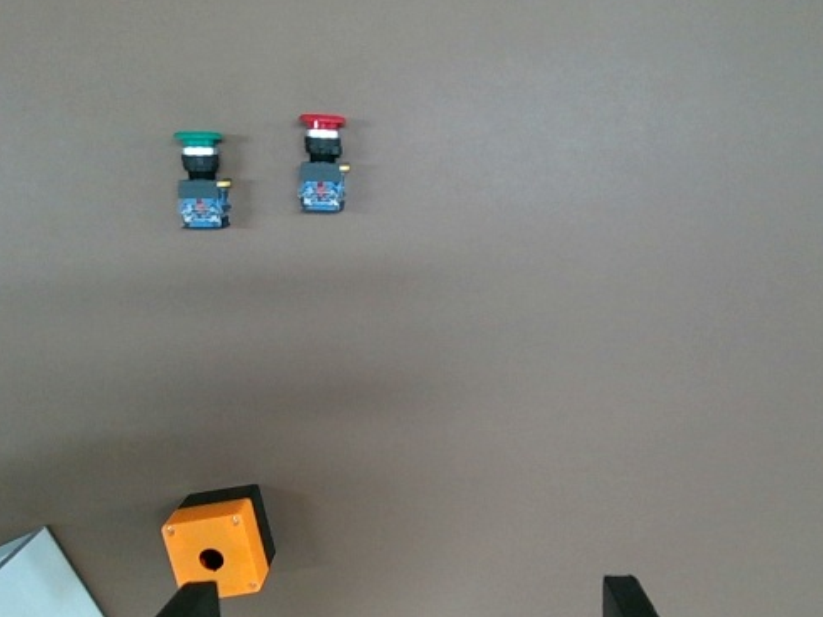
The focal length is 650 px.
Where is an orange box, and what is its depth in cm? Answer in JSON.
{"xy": [219, 538], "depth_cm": 56.7}
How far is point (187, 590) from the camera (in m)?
0.151
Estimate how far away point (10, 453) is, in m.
0.608
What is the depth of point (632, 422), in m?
0.623
